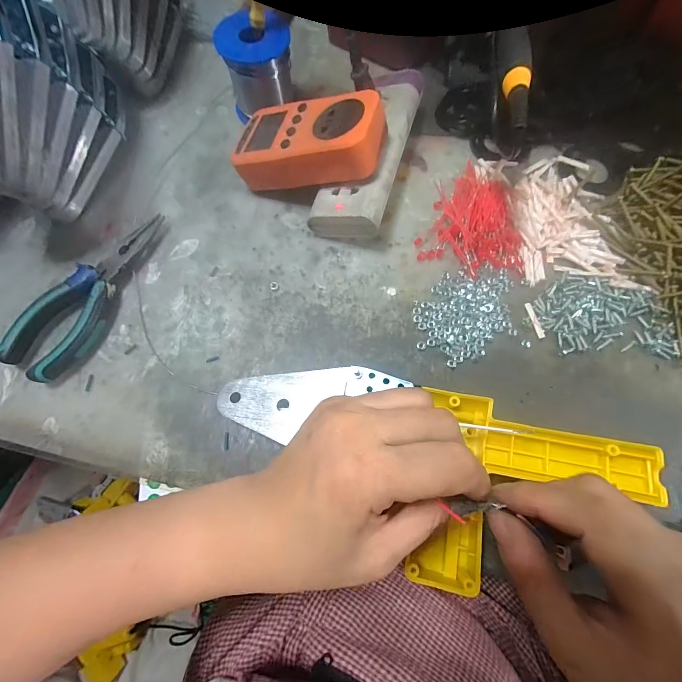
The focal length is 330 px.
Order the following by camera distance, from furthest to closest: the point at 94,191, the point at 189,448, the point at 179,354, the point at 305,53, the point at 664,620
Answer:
the point at 305,53 → the point at 94,191 → the point at 179,354 → the point at 189,448 → the point at 664,620

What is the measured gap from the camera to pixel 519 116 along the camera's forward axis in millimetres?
204

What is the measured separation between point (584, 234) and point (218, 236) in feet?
1.053

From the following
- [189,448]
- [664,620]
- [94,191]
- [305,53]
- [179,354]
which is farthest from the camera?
[305,53]

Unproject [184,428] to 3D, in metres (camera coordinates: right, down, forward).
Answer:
(-0.116, 0.066, 0.249)

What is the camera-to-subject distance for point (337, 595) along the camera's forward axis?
0.954ft

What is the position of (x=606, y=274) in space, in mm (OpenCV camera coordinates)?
(216, -53, 261)

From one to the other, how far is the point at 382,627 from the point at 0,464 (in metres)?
1.300

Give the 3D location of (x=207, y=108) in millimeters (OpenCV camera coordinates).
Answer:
(-139, -244, 357)

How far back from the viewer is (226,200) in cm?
31.9

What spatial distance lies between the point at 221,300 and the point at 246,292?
0.022 meters

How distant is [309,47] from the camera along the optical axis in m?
0.385

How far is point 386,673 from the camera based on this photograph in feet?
0.793

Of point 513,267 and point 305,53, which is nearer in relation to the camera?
point 513,267

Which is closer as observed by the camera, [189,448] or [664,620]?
[664,620]

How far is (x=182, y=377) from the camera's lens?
26.1cm

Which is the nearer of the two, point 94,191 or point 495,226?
point 495,226

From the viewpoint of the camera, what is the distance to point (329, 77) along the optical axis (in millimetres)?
368

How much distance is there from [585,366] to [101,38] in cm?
50.2

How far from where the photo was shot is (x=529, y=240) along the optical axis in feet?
0.921

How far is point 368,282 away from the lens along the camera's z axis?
0.928 ft

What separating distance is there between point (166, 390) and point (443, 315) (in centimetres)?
22.5

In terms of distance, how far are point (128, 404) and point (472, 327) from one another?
0.273 metres
